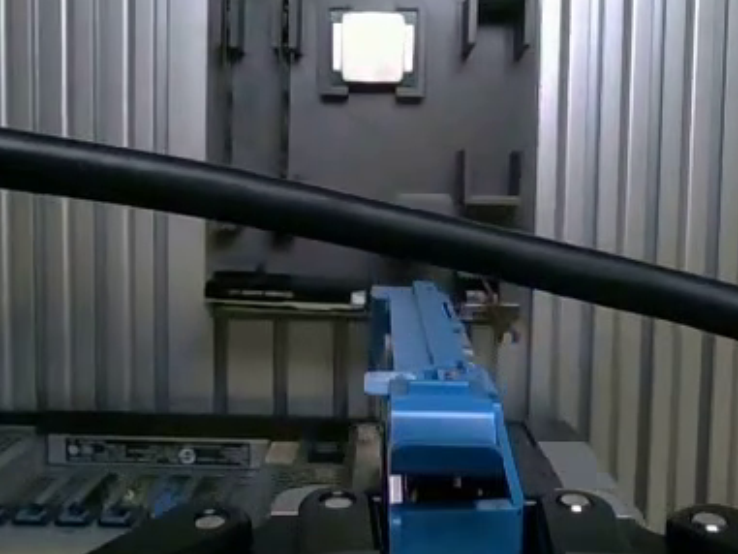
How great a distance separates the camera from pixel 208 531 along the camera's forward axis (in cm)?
10.4

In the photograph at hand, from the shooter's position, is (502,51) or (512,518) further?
(502,51)

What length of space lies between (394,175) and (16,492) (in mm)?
279

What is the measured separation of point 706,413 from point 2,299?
467mm

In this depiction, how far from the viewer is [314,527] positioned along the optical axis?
10.6 centimetres

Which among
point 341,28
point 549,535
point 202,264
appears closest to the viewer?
point 549,535

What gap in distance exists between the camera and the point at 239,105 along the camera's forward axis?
47.7cm

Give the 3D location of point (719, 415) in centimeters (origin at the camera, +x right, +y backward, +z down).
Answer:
(23.2, -50.1, 9.1)

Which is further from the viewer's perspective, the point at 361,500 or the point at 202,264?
the point at 202,264

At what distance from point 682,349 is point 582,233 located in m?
0.102

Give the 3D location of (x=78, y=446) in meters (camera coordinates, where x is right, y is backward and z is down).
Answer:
(-0.185, -0.490, 0.108)

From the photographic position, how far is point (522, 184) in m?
0.485

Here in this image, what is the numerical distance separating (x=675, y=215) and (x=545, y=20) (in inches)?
5.96

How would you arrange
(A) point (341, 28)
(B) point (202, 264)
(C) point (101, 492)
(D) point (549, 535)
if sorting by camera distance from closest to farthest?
(D) point (549, 535)
(C) point (101, 492)
(A) point (341, 28)
(B) point (202, 264)

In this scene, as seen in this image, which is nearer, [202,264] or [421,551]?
[421,551]

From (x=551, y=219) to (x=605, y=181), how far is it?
43 mm

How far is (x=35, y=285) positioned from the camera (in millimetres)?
498

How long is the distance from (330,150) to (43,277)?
205 millimetres

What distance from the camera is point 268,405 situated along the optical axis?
50.3cm

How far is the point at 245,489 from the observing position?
0.442 m

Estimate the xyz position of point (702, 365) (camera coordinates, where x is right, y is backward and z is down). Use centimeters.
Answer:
(21.9, -49.8, 5.8)

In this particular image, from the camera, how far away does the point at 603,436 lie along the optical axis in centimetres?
50.4

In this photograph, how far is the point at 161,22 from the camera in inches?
19.05
